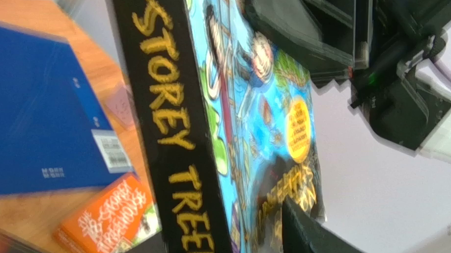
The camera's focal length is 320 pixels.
The gripper's remaining advance to be level with the orange book at x=98, y=232 is 3.5 in.
The gripper's remaining advance to be level with the blue book at x=23, y=139 is 7.5 in.
The horizontal offset in the image from the tool tip to the orange book at x=98, y=232 is 6.7 in to the left.
The blue book at x=23, y=139 lies to the gripper's left.
